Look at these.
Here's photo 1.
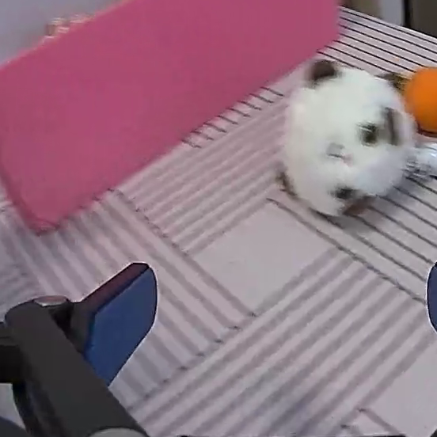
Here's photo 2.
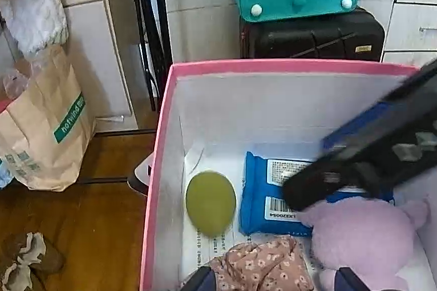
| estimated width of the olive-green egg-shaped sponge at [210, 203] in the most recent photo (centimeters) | 4.0 |
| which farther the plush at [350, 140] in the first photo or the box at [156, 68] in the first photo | box |
